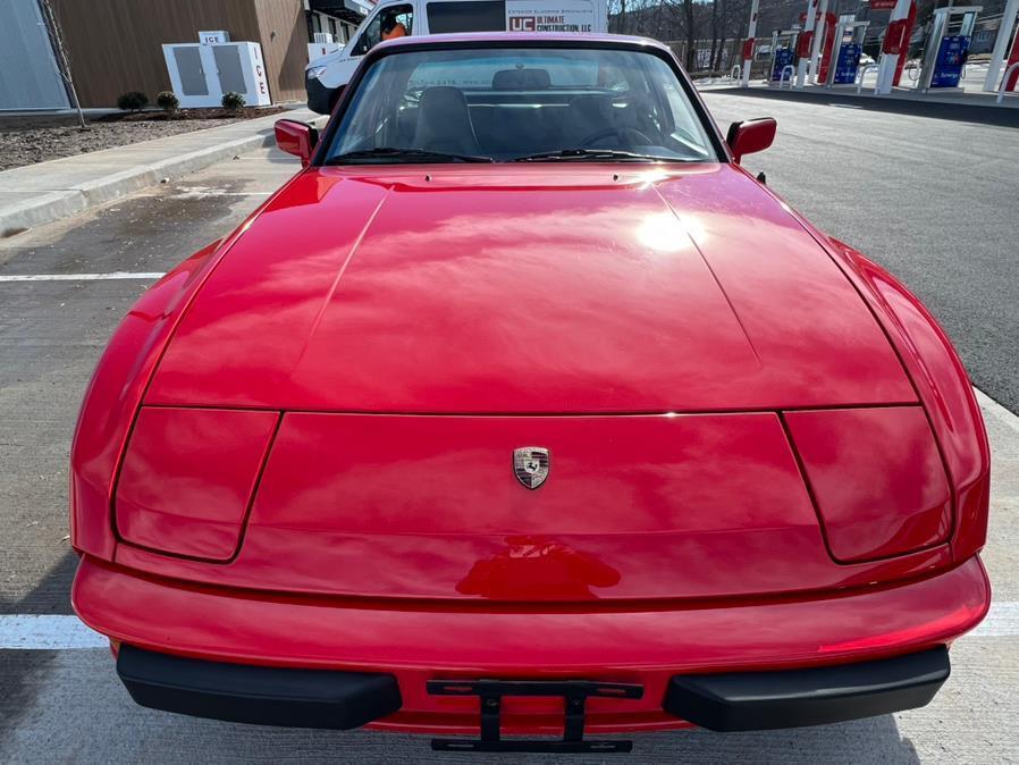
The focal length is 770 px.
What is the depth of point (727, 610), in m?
1.360
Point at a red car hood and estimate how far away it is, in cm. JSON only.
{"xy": [527, 301], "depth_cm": 164.0}
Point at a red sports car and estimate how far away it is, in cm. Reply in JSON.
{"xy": [528, 429], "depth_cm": 139.1}
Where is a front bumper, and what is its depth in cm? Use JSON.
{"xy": [570, 646], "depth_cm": 133.7}
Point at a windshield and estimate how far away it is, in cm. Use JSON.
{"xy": [520, 109], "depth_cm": 272.8}
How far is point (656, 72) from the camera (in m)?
2.929
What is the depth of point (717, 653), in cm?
133.9
